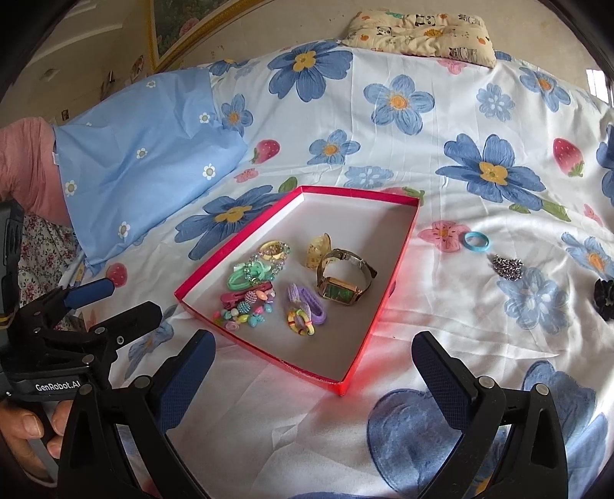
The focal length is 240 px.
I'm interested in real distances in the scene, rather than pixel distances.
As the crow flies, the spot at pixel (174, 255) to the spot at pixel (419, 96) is 67.9 cm.
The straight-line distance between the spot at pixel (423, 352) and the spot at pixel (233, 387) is 14.8 cm.
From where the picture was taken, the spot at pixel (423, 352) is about 9.1 cm away.
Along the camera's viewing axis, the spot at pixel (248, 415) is 14.4 cm out.
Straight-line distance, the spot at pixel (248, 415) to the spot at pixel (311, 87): 72.3 cm.
